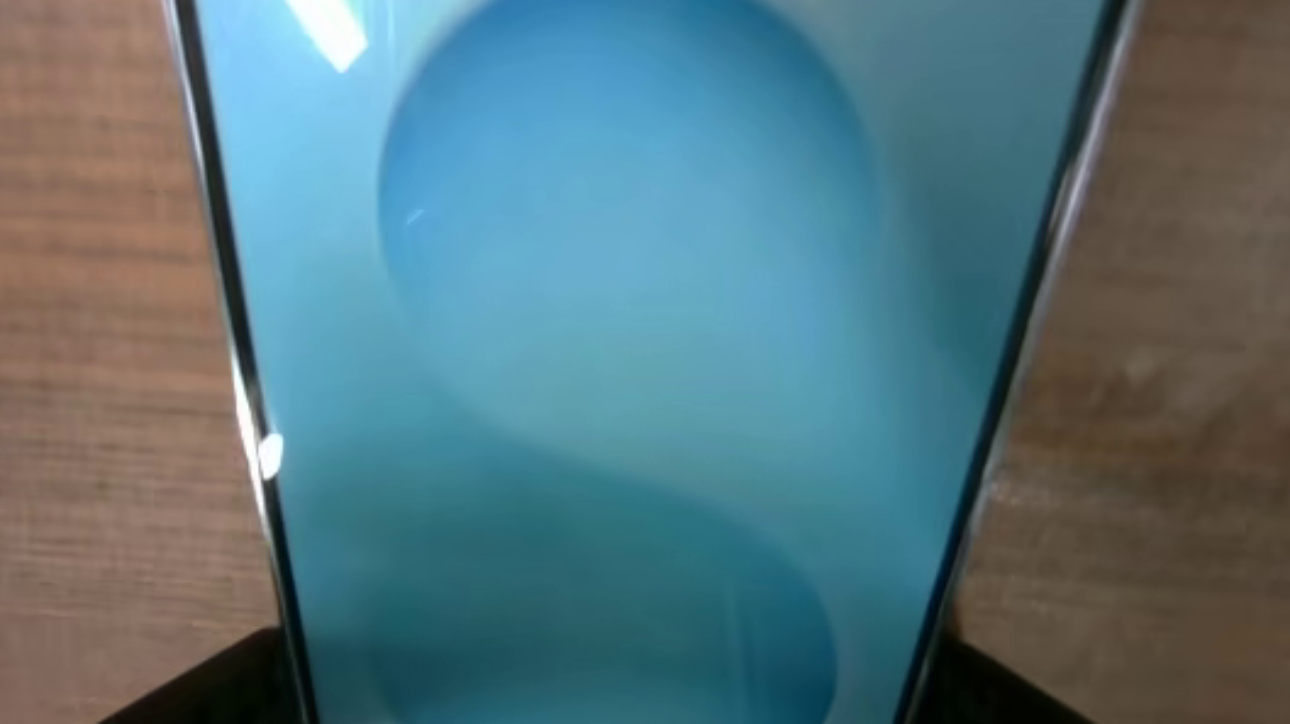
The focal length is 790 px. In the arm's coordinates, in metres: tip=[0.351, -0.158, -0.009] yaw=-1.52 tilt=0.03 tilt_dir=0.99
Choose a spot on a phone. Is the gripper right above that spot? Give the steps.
Phone: at (640, 203)
Going straight down, the gripper lands at: (615, 676)
Gap right in the picture ≈ 0.002 m
Gap up in the picture ≈ 0.058 m
Picture right, in the arm's axes = (cos(yaw), sin(yaw)) = (cos(-1.52), sin(-1.52)) = (0.051, -0.999)
Picture up, in the arm's axes = (-sin(yaw), cos(yaw)) = (0.999, 0.051)
Move = gap right * picture right + gap up * picture up = 0.002 * (0.051, -0.999) + 0.058 * (0.999, 0.051) = (0.058, 0.001) m
Target = tip + move = (0.351, -0.158) + (0.058, 0.001) = (0.409, -0.157) m
Distance to move = sqrt(0.058^2 + 0.001^2) = 0.058 m
Lined up (within 0.02 m)? 0.058 >= 0.02, so no
